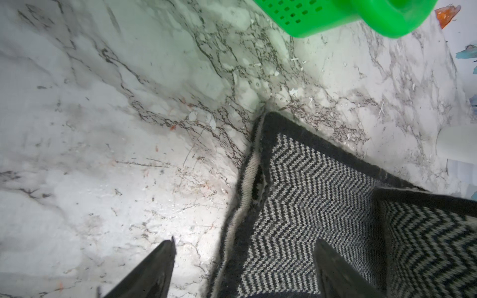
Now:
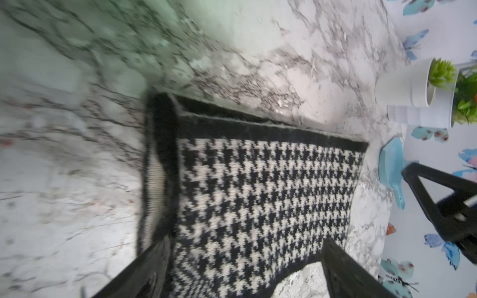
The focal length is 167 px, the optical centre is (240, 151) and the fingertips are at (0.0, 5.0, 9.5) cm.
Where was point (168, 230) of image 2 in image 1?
[250, 226]
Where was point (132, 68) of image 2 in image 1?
[252, 89]
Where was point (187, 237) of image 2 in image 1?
[262, 235]
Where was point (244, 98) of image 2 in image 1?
[321, 126]
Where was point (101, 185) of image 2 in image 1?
[212, 173]
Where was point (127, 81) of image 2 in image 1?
[247, 98]
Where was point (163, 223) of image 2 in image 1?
[246, 218]
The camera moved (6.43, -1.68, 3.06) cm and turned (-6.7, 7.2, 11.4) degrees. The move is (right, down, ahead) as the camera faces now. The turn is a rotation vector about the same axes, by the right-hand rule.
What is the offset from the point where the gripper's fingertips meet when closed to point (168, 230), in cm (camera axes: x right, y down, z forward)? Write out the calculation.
Same point in image 1: (250, 226)
Lens distortion: small
Without the rotation = (250, 226) rotated by (6.7, -7.2, -11.4) degrees = (241, 202)
Shift in x = 241 - 168 = 73 px
Pixels from centre = 241 - 240 = 1 px
Depth = (focal length * move right - pixels from centre * move ahead) / shift = (167 * 6.43 - 1 * 3.06) / 73 = (1073.81 - 3.06) / 73 = 1070.75 / 73 = 14.7 cm
Right of the camera ≈ -6.3 cm
Down from the camera ≈ 6.5 cm
Offset = (right, down, depth) - fingertips = (-6.3, 6.5, 14.7) - (0.0, 5.0, 9.5) = (-6.3, 1.5, 5.2) cm
Is that point where the fingertips would close? no
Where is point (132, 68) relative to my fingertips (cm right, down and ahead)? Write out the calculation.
Same point in image 1: (252, 89)
Lens distortion: small
Without the rotation = (252, 89) rotated by (6.7, -7.2, -11.4) degrees = (216, 66)
Shift in x = 216 - 132 = 84 px
Pixels from centre = 216 - 240 = -24 px
Depth = (focal length * move right - pixels from centre * move ahead) / shift = (167 * 6.43 - (-24) * 3.06) / 84 = (1073.81 - (-73.44)) / 84 = 1147.25 / 84 = 13.7 cm
Right of the camera ≈ -8.9 cm
Down from the camera ≈ -6.3 cm
Offset = (right, down, depth) - fingertips = (-8.9, -6.3, 13.7) - (0.0, 5.0, 9.5) = (-8.9, -11.3, 4.2) cm
Is that point where the fingertips would close? no
